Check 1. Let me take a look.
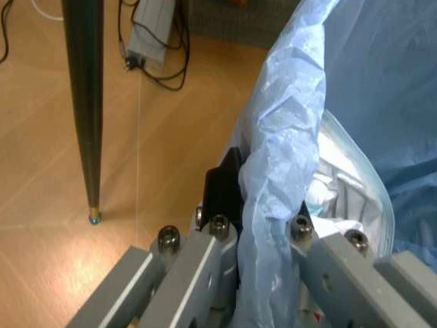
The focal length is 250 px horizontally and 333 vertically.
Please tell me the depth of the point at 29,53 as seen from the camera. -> 852mm.
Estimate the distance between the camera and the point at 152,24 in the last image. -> 975mm.
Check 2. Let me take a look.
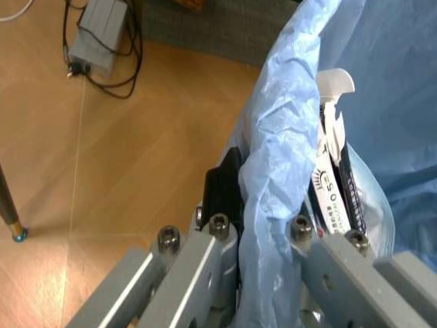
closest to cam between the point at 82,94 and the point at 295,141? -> The point at 295,141.
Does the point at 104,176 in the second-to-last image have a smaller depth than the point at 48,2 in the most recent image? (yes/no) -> Yes.
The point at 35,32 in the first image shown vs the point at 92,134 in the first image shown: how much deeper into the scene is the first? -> 423mm.
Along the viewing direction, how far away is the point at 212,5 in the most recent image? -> 1039mm.
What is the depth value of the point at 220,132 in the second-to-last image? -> 978mm.
